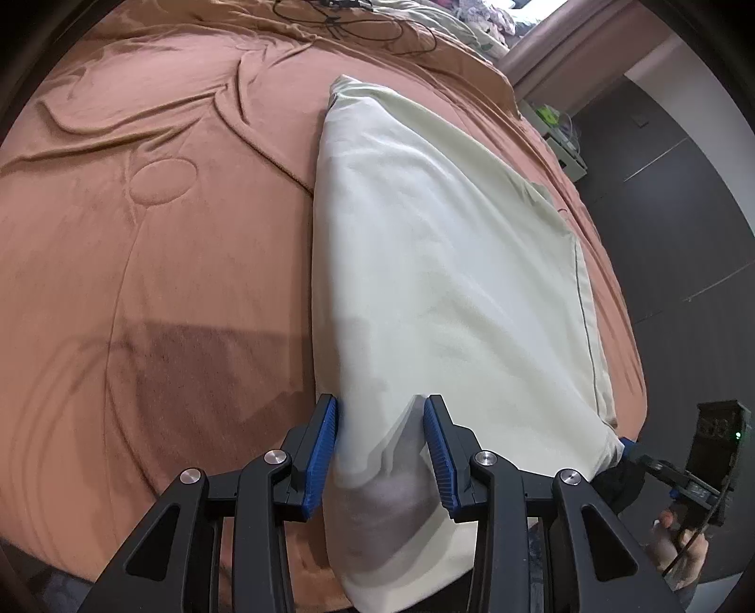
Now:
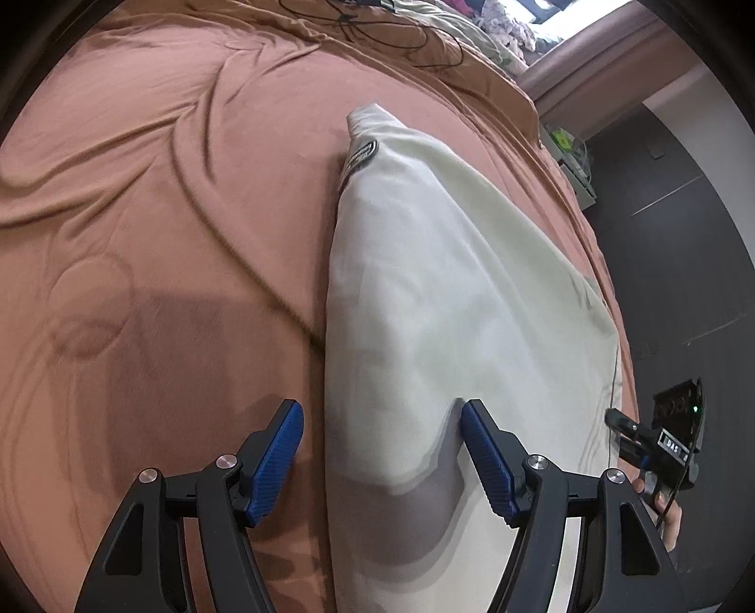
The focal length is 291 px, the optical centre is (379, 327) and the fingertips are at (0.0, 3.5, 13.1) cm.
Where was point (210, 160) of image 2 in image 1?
[244, 113]
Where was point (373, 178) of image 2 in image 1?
[342, 116]
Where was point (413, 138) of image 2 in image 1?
[372, 91]
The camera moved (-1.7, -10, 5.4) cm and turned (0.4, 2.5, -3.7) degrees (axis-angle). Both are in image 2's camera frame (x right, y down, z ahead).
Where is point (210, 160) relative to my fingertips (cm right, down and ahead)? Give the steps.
Same point in image 1: (244, 113)
Lens distortion: too large to triangulate
Estimated depth ≈ 13.2 cm
Right of the camera ≈ -10.3 cm
Down from the camera ≈ -10.1 cm
From the fingertips = (right, down, depth) − fingertips = (-10.3, -10.1, 13.2) − (0.0, 3.5, 13.1) = (-10.3, -13.6, 0.1) cm
If I closed now, would that point be between the fingertips? no
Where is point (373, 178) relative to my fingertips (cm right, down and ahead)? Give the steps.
Same point in image 1: (342, 116)
Lens distortion: too large to triangulate
Estimated depth ≈ 12.6 cm
Right of the camera ≈ -0.3 cm
Down from the camera ≈ -7.1 cm
From the fingertips = (right, down, depth) − fingertips = (-0.3, -7.1, 12.6) − (0.0, 3.5, 13.1) = (-0.3, -10.6, -0.5) cm
If I closed now, would that point be between the fingertips? no
